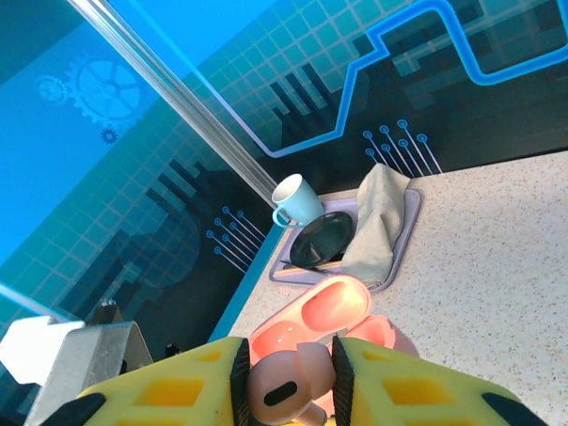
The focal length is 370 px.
### State how much farther from the camera the open case at 322,314 is than the point at 223,414.
87 millimeters

### Can you estimate how far the salmon-pink earbud at 282,389 is from the open case at 322,314?
71 millimeters

### depth from camera for the point at 322,21
568 millimeters

### The salmon-pink earbud at 282,389 and the point at 351,255: which is further from the camera?
The point at 351,255

### Quick one: depth of the point at 367,276?
584 millimeters

### How far would I have to move to get from the point at 367,276 to the point at 423,104 in a straight line?
291 millimeters

### I'd like the distance from the camera to the point at 524,100.
517 millimeters

